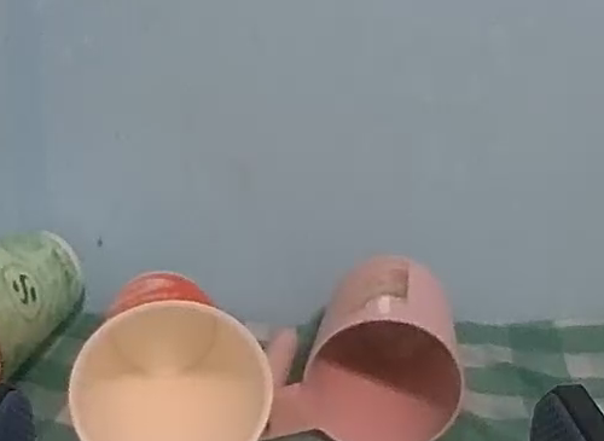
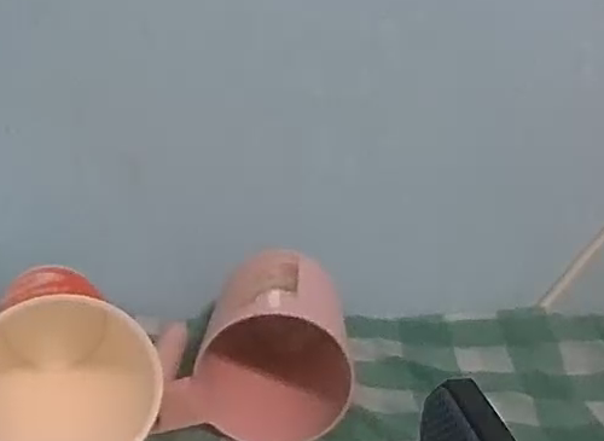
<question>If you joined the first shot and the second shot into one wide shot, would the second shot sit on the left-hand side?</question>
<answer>no</answer>
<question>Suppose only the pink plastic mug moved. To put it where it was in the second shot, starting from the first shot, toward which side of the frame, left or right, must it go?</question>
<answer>left</answer>
